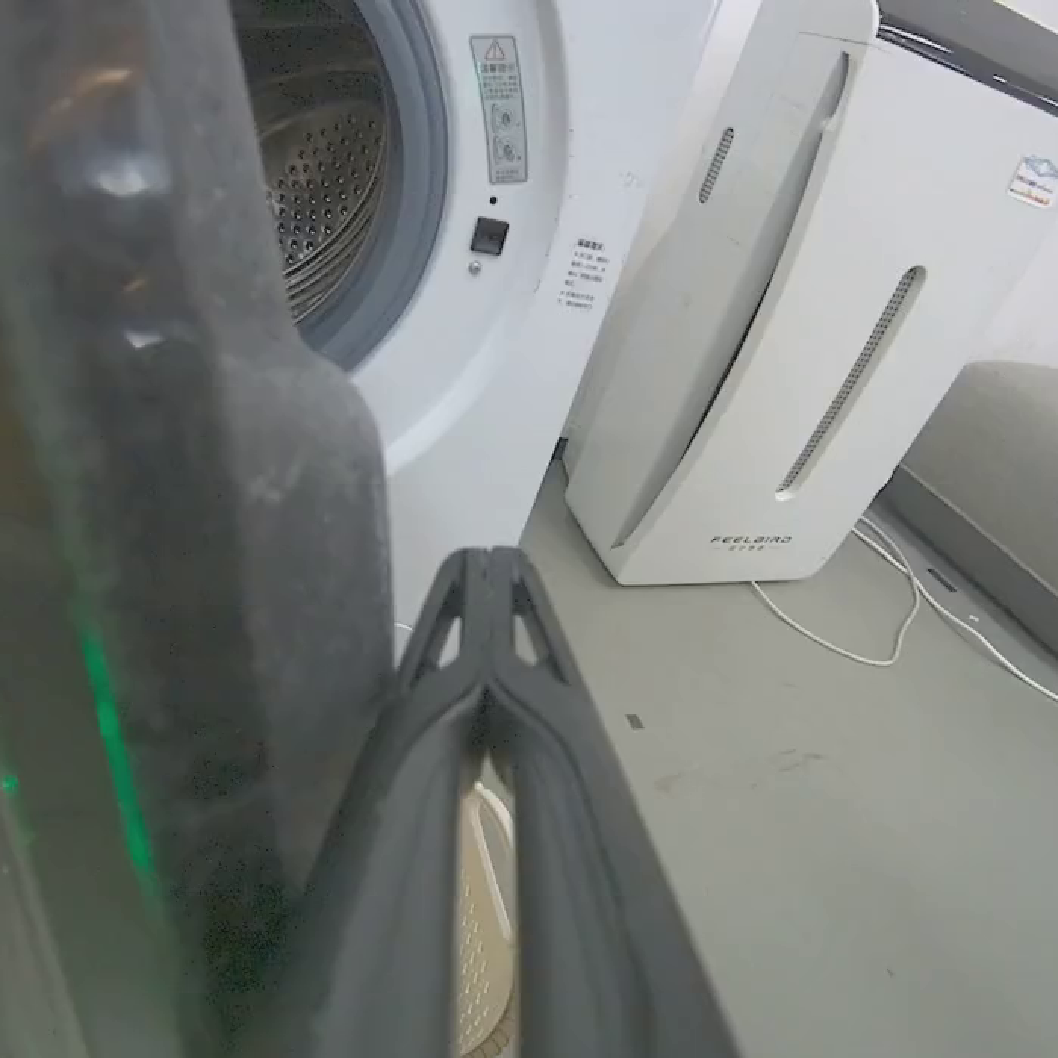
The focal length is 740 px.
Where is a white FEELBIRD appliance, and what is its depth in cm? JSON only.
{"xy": [908, 115], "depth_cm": 67.5}
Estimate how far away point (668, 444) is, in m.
0.935
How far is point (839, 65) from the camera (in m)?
0.665
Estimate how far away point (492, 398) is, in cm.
55.1
